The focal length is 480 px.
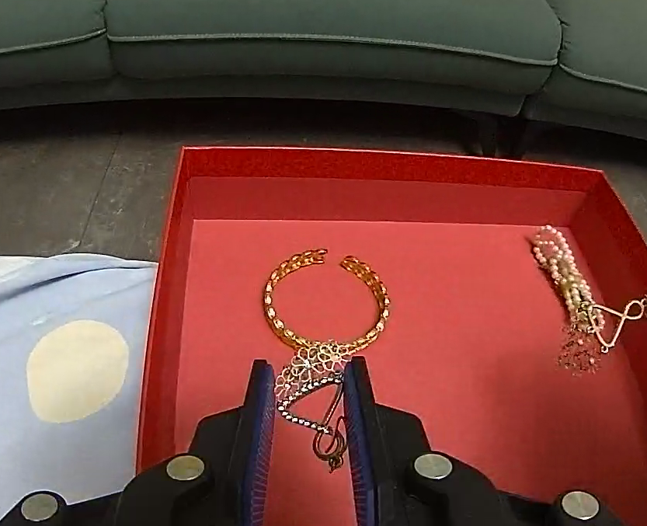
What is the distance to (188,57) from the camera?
2.015 feet

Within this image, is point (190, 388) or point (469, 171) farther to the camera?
point (469, 171)

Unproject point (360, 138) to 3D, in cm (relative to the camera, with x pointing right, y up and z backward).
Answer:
(7.5, 24.9, -94.5)

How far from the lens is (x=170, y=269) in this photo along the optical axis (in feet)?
0.61

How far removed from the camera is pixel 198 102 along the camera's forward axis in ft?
3.20

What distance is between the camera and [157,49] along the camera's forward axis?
1.967 ft

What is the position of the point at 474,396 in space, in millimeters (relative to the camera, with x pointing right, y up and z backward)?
(68, -60, -204)

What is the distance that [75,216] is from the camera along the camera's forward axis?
74.8 centimetres

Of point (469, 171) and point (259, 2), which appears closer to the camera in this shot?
point (469, 171)

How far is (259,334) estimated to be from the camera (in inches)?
8.34

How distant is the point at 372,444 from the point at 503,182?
20.2 centimetres

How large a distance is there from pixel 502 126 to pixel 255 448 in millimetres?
927

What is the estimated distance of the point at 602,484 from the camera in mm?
178

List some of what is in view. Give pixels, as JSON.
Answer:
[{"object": "pink pearl bracelet", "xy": [561, 270]}, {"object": "gold bracelet", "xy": [326, 297]}, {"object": "silver rhinestone earring", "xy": [314, 384]}]

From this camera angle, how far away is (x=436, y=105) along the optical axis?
0.75 m

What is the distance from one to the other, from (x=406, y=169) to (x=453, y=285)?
6.4 centimetres

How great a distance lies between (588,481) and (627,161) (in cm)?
113.7

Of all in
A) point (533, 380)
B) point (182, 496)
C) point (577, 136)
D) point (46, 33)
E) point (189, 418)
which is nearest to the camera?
point (182, 496)
